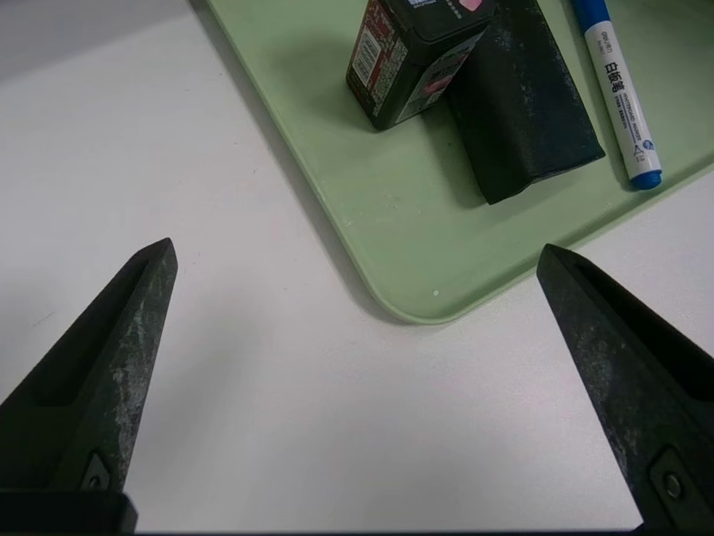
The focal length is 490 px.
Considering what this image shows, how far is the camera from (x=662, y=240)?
30.9 cm

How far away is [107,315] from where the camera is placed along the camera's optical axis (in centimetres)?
8.9

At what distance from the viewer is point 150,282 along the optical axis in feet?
0.330

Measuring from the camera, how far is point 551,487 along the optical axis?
0.858 feet

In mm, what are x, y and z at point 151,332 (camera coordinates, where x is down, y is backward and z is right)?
(14, -101, -44)

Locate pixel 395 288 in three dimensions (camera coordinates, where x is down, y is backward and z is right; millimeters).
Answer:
(11, -265, 20)

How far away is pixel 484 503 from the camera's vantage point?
0.828 feet

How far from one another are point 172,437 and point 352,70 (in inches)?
8.38

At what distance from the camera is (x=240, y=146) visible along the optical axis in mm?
266

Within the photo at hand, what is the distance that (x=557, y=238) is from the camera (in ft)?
0.960

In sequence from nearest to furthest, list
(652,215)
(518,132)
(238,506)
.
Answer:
1. (238,506)
2. (518,132)
3. (652,215)

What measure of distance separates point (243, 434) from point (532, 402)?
0.507 ft

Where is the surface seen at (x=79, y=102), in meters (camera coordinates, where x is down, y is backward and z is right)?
(-0.090, -0.252, -0.151)

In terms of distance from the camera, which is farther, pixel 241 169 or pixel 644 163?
pixel 644 163

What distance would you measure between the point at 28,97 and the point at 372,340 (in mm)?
226

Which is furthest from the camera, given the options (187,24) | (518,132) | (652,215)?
(652,215)

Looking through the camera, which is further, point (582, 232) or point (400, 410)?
point (582, 232)

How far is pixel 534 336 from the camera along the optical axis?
278mm

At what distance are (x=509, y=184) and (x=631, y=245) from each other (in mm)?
101

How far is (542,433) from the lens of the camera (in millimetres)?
267

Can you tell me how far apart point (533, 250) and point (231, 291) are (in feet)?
0.563

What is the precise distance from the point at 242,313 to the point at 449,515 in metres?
0.146

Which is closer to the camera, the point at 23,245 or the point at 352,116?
the point at 23,245
